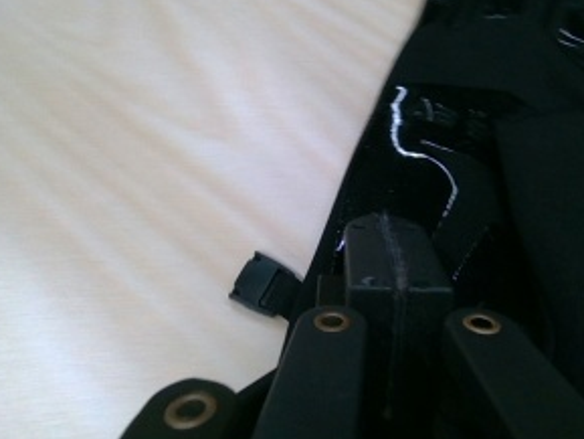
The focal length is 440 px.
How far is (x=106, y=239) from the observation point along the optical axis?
0.128 m

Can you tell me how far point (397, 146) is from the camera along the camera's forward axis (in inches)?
4.76

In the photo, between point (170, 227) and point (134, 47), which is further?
point (134, 47)

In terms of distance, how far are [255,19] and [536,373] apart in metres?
0.142

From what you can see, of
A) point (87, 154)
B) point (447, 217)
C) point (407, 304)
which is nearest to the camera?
point (407, 304)

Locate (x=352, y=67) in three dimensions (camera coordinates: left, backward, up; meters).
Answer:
(-0.021, -0.146, 0.051)

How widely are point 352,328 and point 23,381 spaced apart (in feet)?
0.304

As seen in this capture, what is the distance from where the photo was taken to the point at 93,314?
12.1 cm

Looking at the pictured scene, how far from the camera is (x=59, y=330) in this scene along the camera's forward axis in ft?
0.393

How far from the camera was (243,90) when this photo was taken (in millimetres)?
145

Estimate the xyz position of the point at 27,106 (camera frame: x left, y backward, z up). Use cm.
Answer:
(8.3, -14.7, 3.6)

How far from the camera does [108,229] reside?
129 mm

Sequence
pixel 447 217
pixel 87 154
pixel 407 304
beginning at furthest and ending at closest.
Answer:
pixel 87 154, pixel 447 217, pixel 407 304

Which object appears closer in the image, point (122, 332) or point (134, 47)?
point (122, 332)

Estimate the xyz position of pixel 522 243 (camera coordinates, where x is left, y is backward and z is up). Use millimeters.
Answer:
(-57, -103, -6)

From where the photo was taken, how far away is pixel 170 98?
0.476 ft

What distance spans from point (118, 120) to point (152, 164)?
0.020 metres

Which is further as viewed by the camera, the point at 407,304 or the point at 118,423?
the point at 118,423

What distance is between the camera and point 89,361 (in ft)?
0.382

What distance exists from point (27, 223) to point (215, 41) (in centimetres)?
8.2

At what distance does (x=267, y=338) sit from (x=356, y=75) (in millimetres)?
88

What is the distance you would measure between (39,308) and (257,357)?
5.9 cm

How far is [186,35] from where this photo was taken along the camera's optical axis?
0.154 metres
